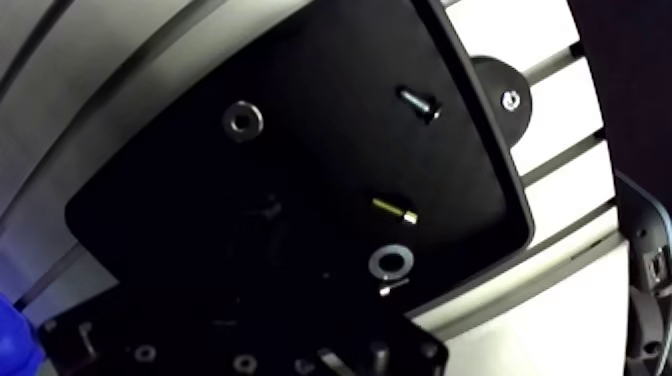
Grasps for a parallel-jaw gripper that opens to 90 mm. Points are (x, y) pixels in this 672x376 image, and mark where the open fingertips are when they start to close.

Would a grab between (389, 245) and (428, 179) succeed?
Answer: Yes

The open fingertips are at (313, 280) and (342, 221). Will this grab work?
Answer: No

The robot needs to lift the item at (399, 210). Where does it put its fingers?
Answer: [[374, 236], [429, 183]]

